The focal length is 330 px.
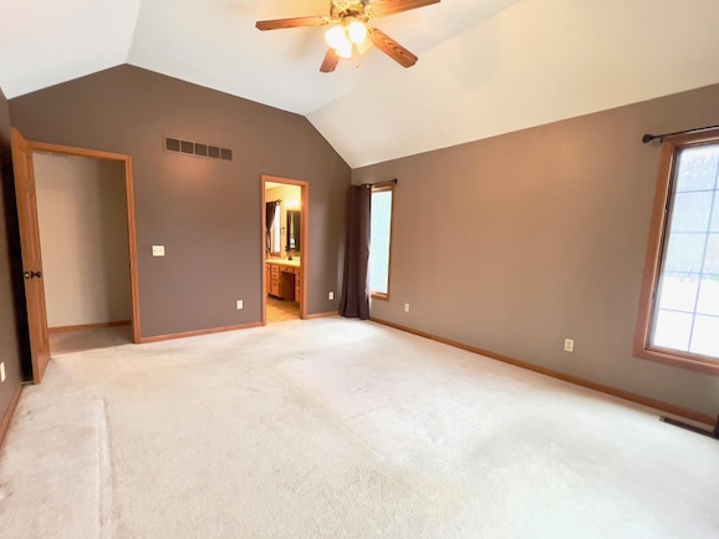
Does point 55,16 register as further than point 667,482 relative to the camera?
Yes

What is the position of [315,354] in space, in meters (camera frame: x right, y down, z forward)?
(-0.49, 0.94, 3.59)

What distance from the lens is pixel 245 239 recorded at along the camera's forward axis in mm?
4420

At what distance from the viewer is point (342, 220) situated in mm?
5394

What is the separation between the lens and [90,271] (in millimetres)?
4423

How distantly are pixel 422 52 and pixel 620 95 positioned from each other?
169 cm

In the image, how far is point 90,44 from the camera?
274 centimetres

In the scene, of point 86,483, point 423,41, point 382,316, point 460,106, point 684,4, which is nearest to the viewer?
point 86,483

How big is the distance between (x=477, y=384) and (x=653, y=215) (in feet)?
6.40

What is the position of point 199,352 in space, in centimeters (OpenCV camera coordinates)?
(-174, 91, 351)

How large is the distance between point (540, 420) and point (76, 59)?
4.80 m

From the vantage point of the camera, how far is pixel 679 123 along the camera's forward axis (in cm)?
252

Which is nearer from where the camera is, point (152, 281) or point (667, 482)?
point (667, 482)

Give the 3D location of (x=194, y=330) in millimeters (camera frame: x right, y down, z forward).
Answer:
(-2104, 787, 4127)

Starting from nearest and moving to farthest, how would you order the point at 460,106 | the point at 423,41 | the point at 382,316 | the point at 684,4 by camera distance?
the point at 684,4 → the point at 423,41 → the point at 460,106 → the point at 382,316

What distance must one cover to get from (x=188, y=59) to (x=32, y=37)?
1.32 meters

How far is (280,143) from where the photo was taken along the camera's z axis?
4639 millimetres

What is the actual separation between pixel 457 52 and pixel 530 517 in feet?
11.3

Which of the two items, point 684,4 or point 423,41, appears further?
point 423,41

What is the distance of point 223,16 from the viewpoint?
2701 mm

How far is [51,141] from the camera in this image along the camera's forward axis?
317cm

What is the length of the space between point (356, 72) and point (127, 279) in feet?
13.6

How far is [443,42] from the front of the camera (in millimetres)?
3000
